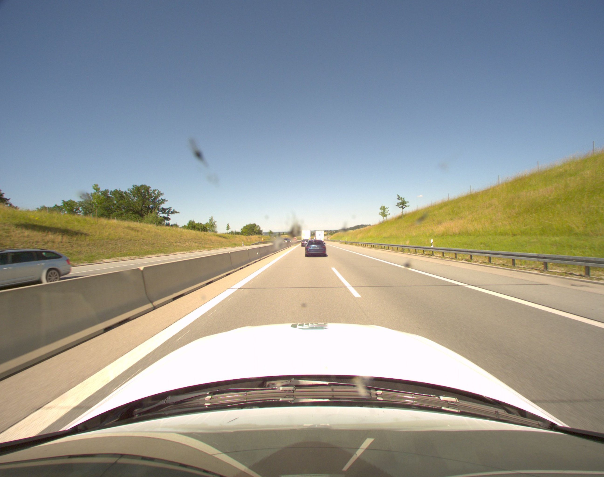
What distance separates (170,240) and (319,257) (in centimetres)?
2954

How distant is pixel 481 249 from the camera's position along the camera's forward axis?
1448 centimetres

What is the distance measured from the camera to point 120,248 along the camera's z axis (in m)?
25.0

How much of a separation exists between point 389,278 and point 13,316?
8.88 meters

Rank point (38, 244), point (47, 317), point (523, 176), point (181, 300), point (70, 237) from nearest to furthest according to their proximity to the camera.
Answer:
1. point (47, 317)
2. point (181, 300)
3. point (38, 244)
4. point (70, 237)
5. point (523, 176)

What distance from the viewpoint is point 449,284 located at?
7.25 meters

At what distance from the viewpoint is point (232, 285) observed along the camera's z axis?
300 inches

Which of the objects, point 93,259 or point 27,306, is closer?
point 27,306

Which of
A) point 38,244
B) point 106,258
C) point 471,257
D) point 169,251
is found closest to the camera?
point 106,258

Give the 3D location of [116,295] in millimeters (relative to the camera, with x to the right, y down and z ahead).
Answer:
(-3762, 1137, 4486)

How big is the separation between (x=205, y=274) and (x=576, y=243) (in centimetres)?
1600

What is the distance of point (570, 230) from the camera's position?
1131 cm

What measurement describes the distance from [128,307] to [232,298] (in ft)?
6.96

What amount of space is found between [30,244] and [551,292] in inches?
1215

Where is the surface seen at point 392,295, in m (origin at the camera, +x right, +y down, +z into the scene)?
(2.26, 1.51, 5.95)

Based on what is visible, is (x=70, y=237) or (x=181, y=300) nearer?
(x=181, y=300)

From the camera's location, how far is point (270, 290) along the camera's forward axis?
675 centimetres

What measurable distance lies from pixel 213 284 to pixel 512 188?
28966 mm

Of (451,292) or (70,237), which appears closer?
(451,292)

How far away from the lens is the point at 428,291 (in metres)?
6.29

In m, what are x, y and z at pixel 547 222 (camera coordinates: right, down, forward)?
(13.57, -0.82, 12.68)

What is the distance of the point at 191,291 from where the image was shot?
6935 mm

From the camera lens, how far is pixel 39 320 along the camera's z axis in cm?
318
